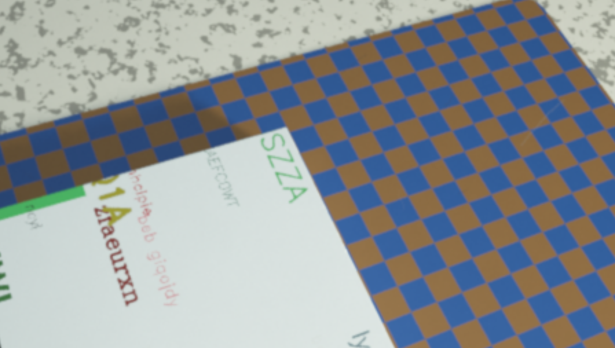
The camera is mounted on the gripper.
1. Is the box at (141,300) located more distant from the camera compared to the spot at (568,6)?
no
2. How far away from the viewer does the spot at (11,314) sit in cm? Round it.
23
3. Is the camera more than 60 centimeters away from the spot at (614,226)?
no
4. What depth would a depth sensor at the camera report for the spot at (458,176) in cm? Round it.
31
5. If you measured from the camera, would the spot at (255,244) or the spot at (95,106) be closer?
spot at (255,244)
